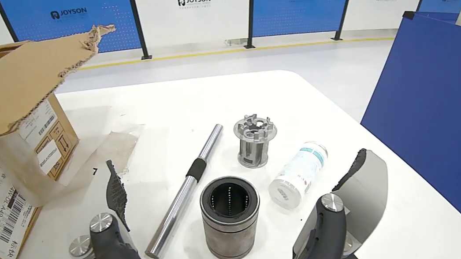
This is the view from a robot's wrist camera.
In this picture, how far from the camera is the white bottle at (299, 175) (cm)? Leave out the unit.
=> 23.2
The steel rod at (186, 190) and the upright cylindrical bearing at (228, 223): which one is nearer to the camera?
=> upright cylindrical bearing
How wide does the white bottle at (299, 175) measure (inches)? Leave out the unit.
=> 1.4
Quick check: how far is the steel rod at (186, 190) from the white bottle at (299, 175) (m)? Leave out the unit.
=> 0.133
